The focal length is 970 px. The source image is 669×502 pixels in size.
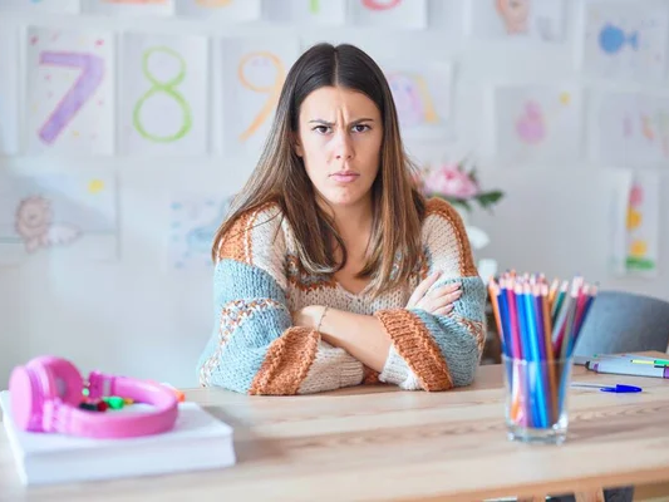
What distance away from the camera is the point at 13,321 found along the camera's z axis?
2.81 meters

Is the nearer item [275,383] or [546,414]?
[546,414]

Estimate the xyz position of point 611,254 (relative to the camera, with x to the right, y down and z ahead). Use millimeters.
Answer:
(1062, 12, 3707)

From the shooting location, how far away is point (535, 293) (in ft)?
3.41

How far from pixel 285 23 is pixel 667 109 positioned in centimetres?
160

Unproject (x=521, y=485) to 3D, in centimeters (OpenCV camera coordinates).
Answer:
(18, 23, 93)

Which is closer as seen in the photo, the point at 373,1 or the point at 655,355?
the point at 655,355

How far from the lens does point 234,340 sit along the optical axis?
5.00 ft

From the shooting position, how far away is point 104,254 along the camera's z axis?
2893mm

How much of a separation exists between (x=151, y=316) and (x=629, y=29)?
6.86 feet

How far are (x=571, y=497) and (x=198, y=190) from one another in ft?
5.36

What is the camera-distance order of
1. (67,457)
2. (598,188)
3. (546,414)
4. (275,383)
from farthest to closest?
(598,188), (275,383), (546,414), (67,457)

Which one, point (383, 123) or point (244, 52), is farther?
point (244, 52)

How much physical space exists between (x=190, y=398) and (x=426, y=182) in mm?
1875

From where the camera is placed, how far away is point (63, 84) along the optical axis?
112 inches

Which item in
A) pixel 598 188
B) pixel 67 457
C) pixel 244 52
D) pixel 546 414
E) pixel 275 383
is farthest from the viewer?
pixel 598 188

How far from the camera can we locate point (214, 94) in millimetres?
3032

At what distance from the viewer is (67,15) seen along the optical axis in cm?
283

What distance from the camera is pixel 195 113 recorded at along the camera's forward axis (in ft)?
9.84

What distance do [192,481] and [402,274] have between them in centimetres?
89

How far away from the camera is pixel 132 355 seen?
2963 mm

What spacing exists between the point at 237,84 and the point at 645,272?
1770 millimetres

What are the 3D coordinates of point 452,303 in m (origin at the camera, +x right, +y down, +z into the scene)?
(0.20, 0.09, 1.66)
